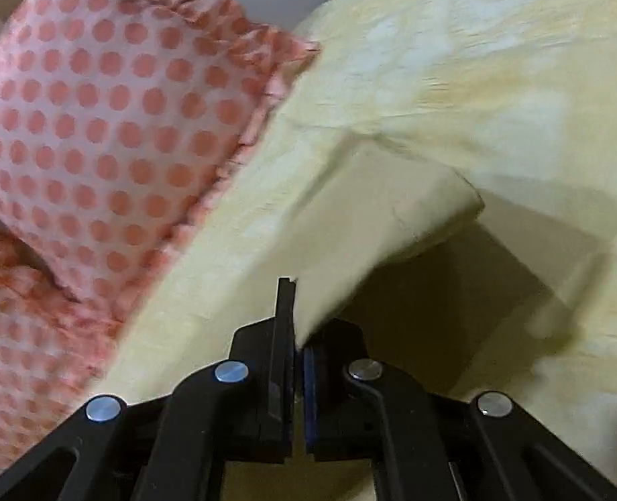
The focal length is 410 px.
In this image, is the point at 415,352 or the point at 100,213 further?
the point at 100,213

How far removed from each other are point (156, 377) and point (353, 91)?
27.0 centimetres

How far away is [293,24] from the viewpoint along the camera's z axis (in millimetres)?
582

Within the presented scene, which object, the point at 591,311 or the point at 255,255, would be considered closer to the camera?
the point at 591,311

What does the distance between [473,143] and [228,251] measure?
209 millimetres

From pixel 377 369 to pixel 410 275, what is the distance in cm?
7.1

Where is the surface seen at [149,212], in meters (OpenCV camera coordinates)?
(-0.173, -0.038, 0.423)

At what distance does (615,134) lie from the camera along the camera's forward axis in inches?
4.27

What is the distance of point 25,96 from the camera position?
14.57 inches

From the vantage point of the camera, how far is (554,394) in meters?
0.097

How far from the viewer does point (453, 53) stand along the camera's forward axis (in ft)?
0.669

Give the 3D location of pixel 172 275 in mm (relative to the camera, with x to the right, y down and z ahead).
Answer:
(-140, 28, 411)

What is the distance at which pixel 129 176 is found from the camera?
1.318ft

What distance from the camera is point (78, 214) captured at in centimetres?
41.0

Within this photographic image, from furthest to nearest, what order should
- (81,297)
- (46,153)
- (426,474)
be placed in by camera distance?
(81,297) > (46,153) > (426,474)

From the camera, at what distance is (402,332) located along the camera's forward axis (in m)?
0.148

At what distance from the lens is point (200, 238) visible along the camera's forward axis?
0.393 metres

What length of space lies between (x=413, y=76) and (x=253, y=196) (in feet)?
0.542

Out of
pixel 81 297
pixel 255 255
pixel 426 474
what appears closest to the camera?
pixel 426 474

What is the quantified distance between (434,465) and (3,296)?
2.041 ft

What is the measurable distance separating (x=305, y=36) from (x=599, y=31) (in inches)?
15.70

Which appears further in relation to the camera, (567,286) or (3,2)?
(3,2)

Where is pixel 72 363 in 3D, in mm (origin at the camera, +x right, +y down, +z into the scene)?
(-323, 169, 492)
